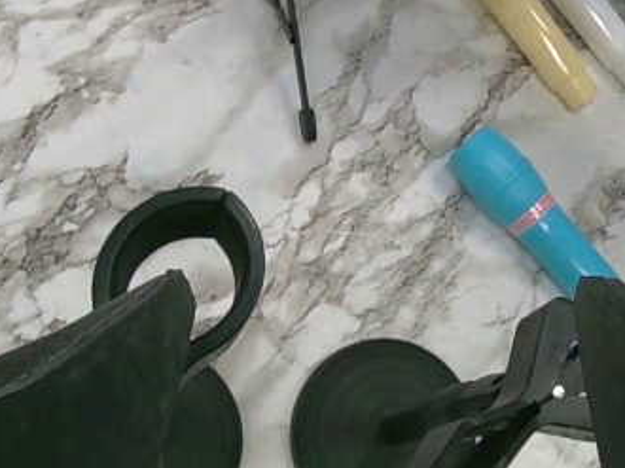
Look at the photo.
When you look at this picture and think about how far things are from the camera, which would you say is nearer, the spot seen at (379, 432) or pixel (120, 266)?
Answer:
pixel (120, 266)
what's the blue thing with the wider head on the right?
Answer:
looks like a flashlight
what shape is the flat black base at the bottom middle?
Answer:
round, like a disc
Work out how far pixel (93, 171) is from the camera's viewpoint. Use cm. Leave out the unit.
Answer:
46.1
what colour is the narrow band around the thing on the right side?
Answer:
The band is pink.
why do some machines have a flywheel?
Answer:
It stores rotational energy and smooths out changes in speed.
Give me the depth of pixel (190, 450). Use cm. Leave out the unit.
Answer:
40.9
